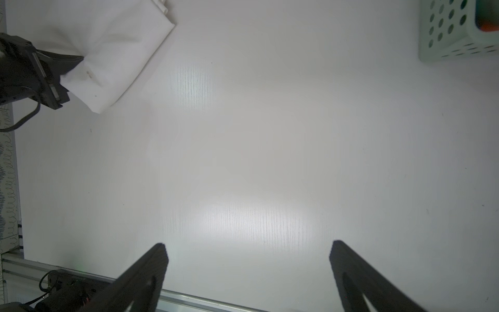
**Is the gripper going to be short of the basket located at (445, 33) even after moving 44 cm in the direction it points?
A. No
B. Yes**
A

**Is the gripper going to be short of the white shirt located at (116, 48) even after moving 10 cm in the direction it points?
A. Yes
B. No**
A

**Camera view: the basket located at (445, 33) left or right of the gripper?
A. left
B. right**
B

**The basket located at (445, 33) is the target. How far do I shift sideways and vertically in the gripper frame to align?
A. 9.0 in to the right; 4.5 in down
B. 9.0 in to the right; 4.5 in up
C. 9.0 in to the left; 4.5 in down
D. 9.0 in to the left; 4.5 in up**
B

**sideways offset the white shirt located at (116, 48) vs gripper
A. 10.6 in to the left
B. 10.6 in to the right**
A

